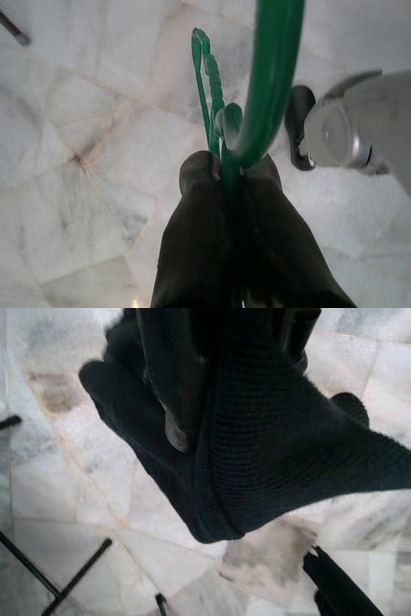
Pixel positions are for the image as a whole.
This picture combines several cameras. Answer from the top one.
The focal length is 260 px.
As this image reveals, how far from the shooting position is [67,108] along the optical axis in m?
0.673

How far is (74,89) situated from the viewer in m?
0.663

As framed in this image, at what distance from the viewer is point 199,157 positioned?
0.281 ft

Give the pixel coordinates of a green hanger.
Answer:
(269,76)

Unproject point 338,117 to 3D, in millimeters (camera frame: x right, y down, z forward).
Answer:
(138, -39, 265)

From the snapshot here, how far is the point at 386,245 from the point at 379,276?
0.295 feet

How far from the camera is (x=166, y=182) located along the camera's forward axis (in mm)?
672

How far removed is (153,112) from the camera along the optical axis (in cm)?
64.7

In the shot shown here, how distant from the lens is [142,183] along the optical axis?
68.0 centimetres

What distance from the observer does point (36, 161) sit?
2.329ft

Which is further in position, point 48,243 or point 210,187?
point 48,243

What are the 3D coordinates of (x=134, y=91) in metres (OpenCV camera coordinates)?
(-0.177, -0.158, 0.646)

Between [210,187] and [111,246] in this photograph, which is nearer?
[210,187]

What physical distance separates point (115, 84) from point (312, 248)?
0.668 metres

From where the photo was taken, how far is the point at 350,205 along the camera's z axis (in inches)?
24.45

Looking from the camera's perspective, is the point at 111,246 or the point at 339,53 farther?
the point at 111,246

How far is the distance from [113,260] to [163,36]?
610 millimetres

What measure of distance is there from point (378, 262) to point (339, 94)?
575 millimetres
